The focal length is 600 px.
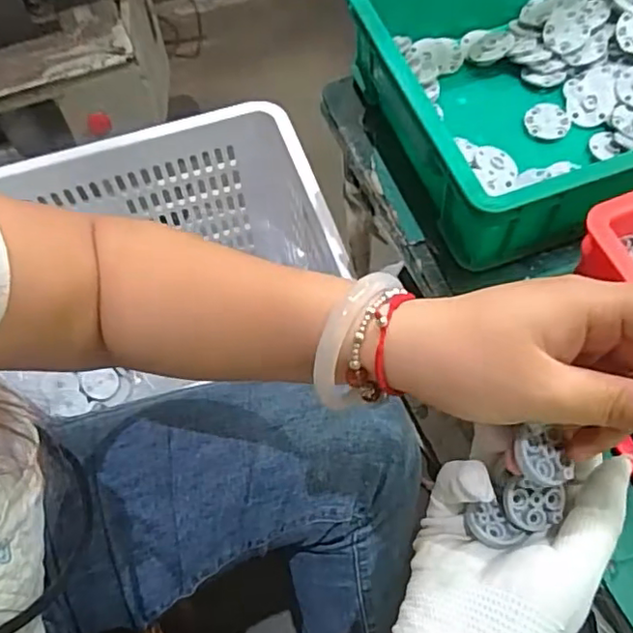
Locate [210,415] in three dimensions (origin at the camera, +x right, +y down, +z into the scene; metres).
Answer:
(-0.078, 0.076, 0.439)

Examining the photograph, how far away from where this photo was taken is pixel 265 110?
81.7 cm

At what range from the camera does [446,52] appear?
610 mm

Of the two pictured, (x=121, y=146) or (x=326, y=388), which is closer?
(x=326, y=388)

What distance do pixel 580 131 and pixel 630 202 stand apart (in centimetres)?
16.1

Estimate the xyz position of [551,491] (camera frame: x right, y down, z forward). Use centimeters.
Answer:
(11.2, 8.4, 27.0)

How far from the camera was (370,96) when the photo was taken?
0.589 metres

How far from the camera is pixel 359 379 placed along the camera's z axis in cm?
26.4

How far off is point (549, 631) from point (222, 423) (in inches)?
10.65

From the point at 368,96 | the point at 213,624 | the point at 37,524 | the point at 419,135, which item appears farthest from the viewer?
the point at 213,624

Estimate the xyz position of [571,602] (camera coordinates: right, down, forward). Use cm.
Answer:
(10.7, 12.0, 22.8)

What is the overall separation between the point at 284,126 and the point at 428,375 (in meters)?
0.647

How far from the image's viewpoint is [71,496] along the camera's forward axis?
16.55 inches

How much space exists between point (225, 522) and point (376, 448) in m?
0.124

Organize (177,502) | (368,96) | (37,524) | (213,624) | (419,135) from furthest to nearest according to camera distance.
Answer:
(213,624) → (368,96) → (419,135) → (177,502) → (37,524)

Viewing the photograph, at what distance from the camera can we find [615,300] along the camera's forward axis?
0.221 m

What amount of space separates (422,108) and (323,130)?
4.873 feet

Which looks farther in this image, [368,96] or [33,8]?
[33,8]

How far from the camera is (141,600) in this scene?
42.9 cm

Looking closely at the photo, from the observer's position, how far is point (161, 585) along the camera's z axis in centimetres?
43.2

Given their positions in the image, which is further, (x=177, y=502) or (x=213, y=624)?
(x=213, y=624)

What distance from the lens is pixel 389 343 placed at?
0.249 metres

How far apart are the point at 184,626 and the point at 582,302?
3.704 ft
